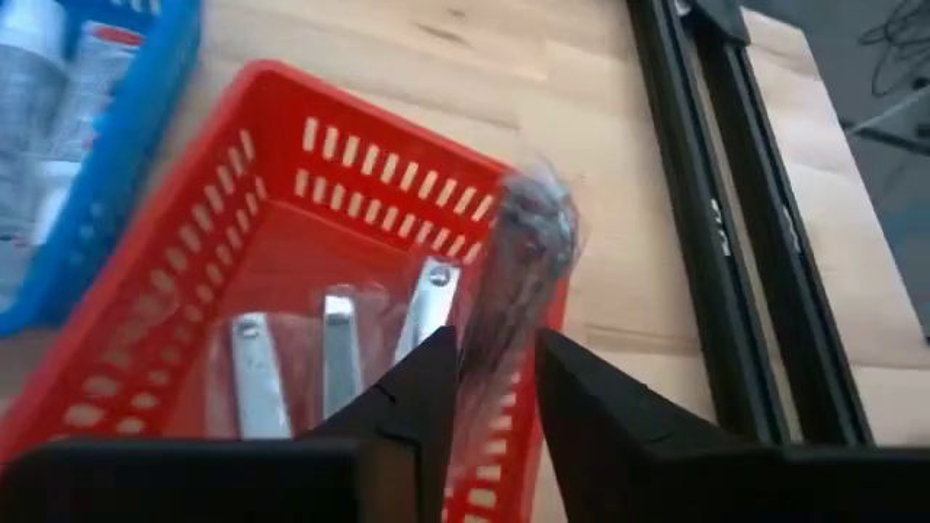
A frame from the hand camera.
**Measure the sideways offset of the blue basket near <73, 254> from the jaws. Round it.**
0.11 m left, approximately.

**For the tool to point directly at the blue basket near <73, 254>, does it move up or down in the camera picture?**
The gripper should go up.

